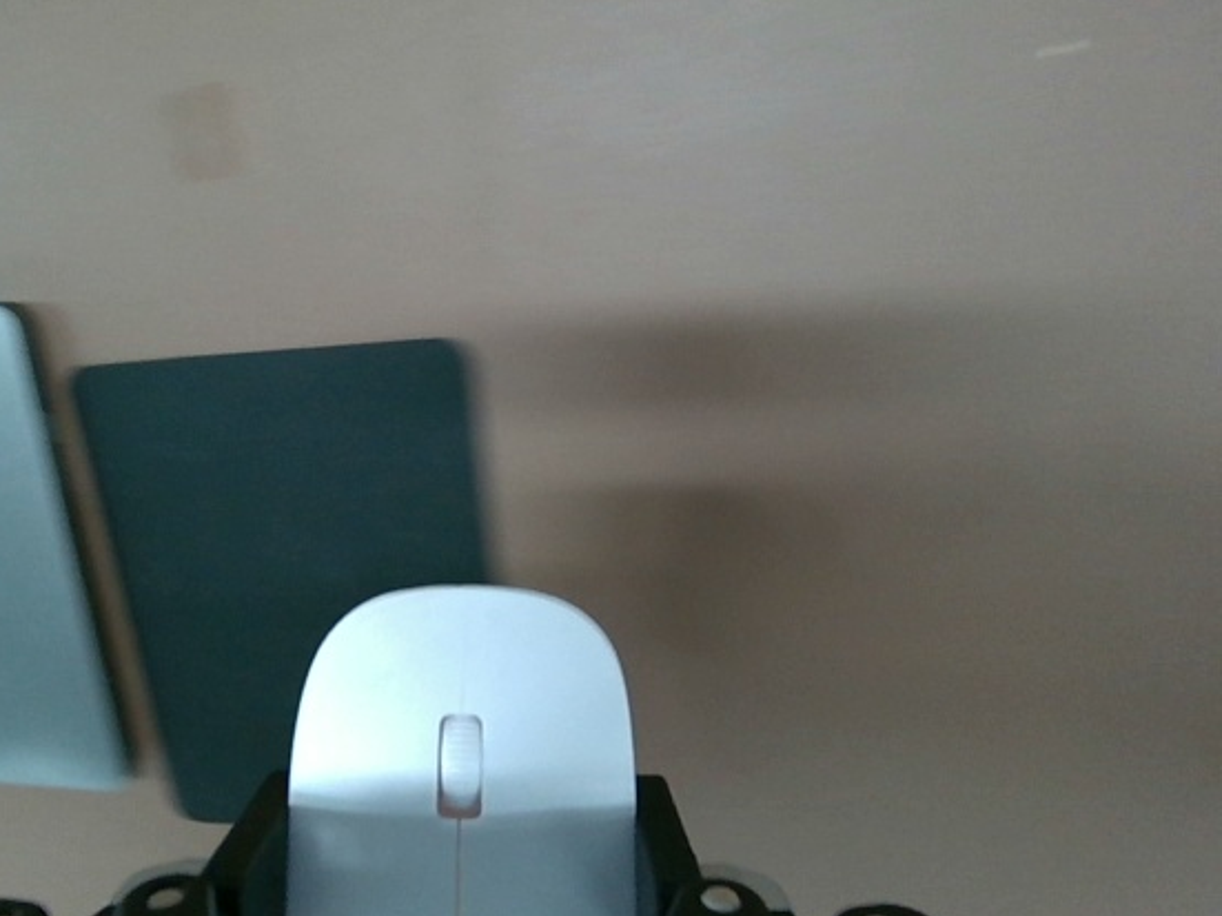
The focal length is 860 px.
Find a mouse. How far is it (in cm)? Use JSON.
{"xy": [460, 863], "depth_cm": 14.0}
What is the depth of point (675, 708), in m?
0.330
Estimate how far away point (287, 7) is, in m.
0.271
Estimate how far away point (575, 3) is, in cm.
25.6
